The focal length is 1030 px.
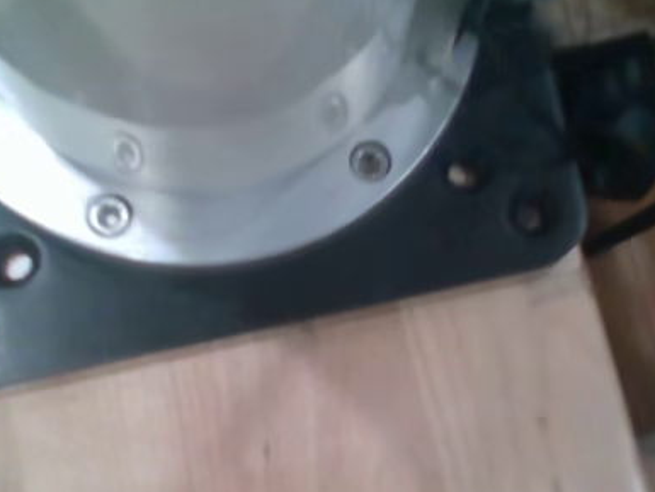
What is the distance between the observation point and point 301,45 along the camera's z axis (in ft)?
0.56

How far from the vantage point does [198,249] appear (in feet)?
0.69

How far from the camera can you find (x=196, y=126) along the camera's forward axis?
0.19 meters

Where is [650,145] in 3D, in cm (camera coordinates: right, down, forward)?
(7.2, -2.2, 23.1)

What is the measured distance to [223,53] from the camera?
0.16m

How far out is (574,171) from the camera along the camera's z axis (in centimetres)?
23.4

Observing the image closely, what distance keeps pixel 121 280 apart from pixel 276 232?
0.116 feet

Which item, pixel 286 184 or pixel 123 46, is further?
pixel 286 184

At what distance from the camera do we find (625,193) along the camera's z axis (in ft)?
0.78

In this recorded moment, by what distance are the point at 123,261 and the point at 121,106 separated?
4.1 cm

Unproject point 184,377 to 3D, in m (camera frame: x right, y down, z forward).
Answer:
(-0.031, 0.028, 0.222)

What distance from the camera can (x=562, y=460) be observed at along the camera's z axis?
0.22m

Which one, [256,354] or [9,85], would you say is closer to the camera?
[9,85]

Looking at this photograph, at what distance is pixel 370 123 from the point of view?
220mm

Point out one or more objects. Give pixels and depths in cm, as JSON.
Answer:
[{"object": "pale wooden table", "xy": [327, 450], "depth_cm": 22.1}, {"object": "black mounting plate", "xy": [242, 281], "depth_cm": 22.3}]

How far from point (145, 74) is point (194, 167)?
4.2cm

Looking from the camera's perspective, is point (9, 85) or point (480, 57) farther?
point (480, 57)
